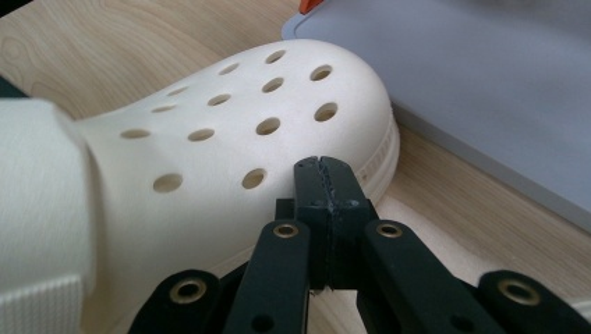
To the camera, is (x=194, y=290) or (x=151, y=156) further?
(x=151, y=156)

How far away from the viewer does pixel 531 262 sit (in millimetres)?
134

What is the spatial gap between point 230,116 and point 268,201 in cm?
4.7

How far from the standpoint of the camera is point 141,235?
0.085 meters

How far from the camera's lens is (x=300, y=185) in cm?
8.6

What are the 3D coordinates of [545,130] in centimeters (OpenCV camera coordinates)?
(12.8, -1.9, 15.3)

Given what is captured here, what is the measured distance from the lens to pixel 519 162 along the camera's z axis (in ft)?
0.483

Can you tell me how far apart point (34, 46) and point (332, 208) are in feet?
1.155

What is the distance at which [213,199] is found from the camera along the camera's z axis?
0.092 meters

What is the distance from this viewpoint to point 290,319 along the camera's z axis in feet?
0.155

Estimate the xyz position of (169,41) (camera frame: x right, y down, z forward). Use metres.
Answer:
(-0.107, -0.107, 0.256)

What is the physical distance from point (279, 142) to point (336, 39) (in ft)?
0.454

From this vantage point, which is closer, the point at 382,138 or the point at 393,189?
the point at 382,138

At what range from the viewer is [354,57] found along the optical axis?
14.5cm

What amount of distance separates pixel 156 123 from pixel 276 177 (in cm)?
5.9

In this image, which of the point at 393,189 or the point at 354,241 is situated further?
the point at 393,189

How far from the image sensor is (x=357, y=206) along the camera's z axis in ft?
0.249

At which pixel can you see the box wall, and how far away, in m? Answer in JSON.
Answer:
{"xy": [473, 84], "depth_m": 0.176}
